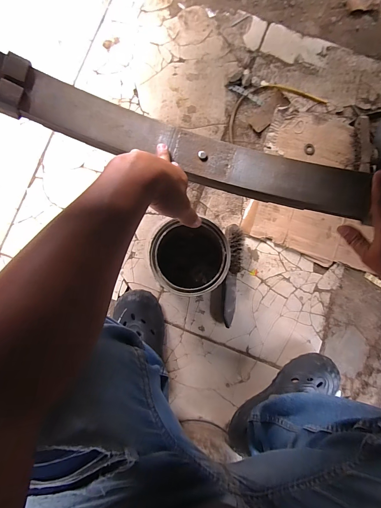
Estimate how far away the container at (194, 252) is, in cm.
57.7
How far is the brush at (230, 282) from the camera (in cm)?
63.0
